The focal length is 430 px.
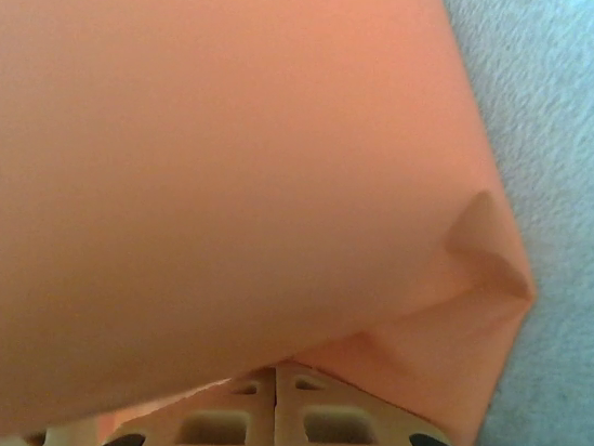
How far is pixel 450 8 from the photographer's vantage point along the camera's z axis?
0.219 feet

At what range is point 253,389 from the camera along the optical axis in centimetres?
7.9

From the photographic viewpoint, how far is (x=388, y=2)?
66mm

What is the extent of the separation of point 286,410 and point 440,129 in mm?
51

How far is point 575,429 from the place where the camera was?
5.7 centimetres

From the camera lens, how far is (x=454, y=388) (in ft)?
0.220

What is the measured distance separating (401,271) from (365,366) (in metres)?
0.023

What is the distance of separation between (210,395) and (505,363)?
0.049 m

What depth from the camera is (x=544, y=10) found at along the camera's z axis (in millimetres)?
57

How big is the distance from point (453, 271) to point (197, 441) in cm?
5.0

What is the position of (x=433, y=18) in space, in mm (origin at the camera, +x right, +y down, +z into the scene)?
(21, -31, 66)

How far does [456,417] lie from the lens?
0.067m

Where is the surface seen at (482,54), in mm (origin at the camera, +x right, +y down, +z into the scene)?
(27, -24, 63)

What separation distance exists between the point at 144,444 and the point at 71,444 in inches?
1.00

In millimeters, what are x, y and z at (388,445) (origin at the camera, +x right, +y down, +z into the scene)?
(13, 32, 62)

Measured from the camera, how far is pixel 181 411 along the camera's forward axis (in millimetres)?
70

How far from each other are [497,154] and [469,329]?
2.6 centimetres

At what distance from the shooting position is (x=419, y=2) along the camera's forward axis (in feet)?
0.217
